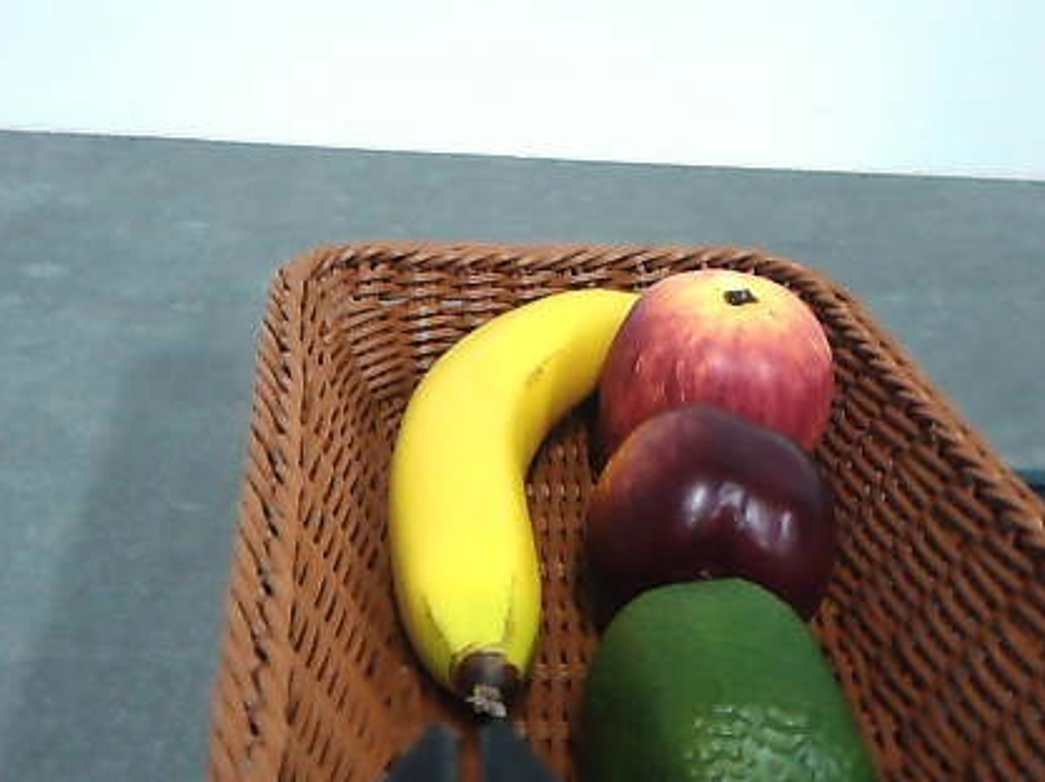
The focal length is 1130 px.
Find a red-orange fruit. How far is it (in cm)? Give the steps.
Location: (720, 352)
Edge pixels: (607, 360), (833, 360)
Size in the image = 833 - 607 = 226 px
Physical size ~ 6.6 cm
Depth = focal length * physical size / size in the image = 1130 * 6.6 / 226 = 33.0 cm
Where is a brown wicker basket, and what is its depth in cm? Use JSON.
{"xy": [314, 607], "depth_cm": 24.7}
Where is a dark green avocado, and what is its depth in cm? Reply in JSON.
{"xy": [733, 753], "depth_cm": 21.0}
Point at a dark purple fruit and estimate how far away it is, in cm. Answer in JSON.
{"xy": [712, 507], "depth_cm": 27.5}
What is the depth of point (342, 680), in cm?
24.8
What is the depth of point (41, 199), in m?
0.597
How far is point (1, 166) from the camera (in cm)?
63.7
